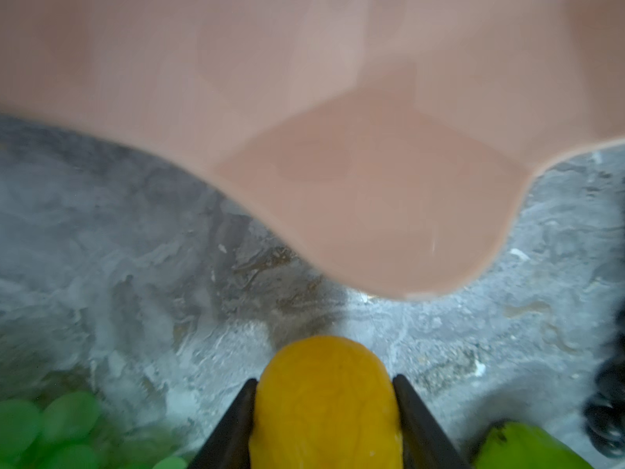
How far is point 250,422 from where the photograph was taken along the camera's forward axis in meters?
0.078

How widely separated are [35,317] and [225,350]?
0.071 meters

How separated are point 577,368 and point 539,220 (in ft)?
0.351

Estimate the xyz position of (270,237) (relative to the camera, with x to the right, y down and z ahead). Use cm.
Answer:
(-1.7, 0.2, 10.9)

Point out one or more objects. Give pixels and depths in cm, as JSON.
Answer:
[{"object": "small yellow ball", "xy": [324, 405], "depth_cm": 7.2}]

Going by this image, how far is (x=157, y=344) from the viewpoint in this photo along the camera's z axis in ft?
0.375

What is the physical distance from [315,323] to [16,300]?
0.114 meters

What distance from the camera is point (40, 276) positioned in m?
0.101

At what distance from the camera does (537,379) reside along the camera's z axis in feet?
0.504

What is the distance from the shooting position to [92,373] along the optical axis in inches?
4.47

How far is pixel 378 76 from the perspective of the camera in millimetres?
75

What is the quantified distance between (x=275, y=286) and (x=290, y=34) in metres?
0.084

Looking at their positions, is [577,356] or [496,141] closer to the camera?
[496,141]

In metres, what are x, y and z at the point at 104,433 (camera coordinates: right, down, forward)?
(-0.094, 0.084, 0.122)

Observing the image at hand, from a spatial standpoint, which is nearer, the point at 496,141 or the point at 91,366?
the point at 496,141

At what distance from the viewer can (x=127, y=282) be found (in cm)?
10.6

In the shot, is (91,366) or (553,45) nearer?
(553,45)

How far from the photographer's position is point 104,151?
0.094 m
